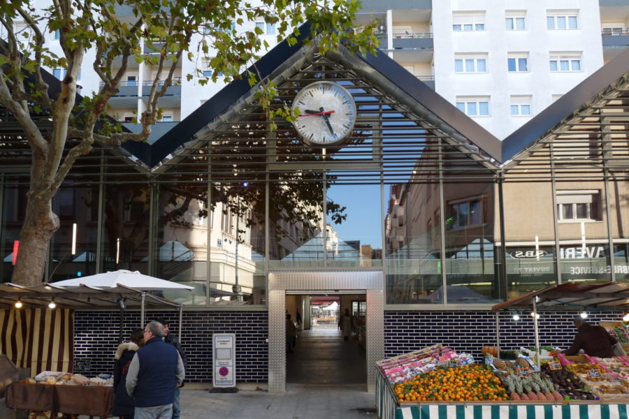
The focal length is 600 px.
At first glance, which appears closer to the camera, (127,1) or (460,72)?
(127,1)

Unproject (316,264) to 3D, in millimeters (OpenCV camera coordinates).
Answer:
(35, 1089, 11914)

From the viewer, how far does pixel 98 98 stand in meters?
8.70

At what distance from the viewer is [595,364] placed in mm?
8805

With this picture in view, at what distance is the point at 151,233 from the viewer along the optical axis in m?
12.2

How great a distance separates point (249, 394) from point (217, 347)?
3.56 ft

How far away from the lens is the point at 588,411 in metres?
7.16

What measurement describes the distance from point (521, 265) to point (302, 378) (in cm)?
533

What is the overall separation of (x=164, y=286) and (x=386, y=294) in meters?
4.56

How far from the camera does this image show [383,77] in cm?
1141

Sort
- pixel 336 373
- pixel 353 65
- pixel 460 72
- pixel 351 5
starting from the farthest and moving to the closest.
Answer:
pixel 460 72 > pixel 336 373 > pixel 353 65 > pixel 351 5

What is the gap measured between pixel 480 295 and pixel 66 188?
869 cm

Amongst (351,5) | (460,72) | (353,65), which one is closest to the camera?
(351,5)

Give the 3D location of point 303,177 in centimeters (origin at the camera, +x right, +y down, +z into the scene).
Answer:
(-22, -66, 1211)

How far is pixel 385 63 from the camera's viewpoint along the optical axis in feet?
36.9

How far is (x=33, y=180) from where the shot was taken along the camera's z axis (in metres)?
9.02

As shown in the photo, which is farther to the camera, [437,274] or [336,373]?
[336,373]

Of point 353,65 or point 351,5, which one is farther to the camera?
point 353,65

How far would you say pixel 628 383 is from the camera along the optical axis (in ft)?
25.9

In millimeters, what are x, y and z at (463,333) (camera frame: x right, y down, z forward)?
(2885, 2399, 11602)

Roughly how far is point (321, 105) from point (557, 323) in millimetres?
6292

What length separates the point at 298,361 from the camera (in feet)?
55.7

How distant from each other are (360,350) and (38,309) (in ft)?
39.3
